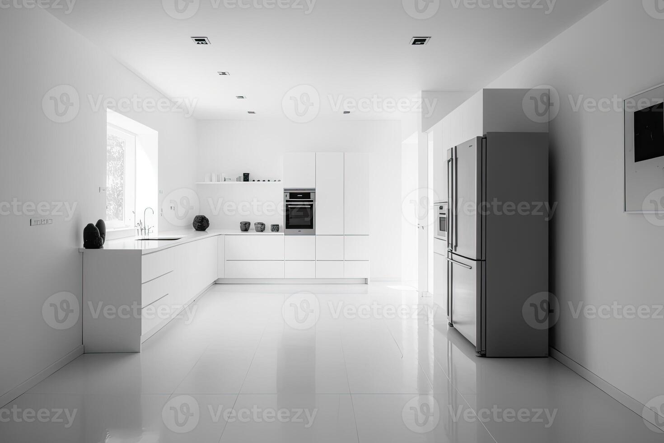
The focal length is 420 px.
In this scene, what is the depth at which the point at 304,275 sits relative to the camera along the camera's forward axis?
6.92 meters

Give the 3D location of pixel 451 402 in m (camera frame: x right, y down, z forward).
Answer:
(0.77, 1.17, 2.71)

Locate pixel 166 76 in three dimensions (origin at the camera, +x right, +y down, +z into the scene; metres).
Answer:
(-1.93, -1.69, 4.86)

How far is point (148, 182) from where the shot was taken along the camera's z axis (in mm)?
5633

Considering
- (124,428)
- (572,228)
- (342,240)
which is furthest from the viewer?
(342,240)

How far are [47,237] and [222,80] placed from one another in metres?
2.73

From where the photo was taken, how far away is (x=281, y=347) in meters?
3.78

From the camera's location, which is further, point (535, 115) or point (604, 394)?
point (535, 115)

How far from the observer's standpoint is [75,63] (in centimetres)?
360

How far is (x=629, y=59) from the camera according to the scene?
2.79 metres

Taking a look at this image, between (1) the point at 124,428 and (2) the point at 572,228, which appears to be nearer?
(1) the point at 124,428

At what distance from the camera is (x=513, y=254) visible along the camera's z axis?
356cm

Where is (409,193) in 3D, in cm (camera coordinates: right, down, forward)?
(133, -47, 712)

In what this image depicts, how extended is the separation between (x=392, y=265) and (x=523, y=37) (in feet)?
14.5

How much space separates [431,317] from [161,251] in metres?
3.08

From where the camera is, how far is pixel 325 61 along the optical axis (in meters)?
4.38

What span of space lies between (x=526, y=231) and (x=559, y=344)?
998 millimetres

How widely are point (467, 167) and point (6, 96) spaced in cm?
355

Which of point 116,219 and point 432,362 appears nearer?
point 432,362

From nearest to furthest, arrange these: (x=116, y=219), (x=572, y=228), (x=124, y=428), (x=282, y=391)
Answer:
1. (x=124, y=428)
2. (x=282, y=391)
3. (x=572, y=228)
4. (x=116, y=219)

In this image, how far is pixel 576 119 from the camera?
11.1 feet

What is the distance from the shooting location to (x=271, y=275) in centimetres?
688

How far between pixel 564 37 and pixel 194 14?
3.08 m
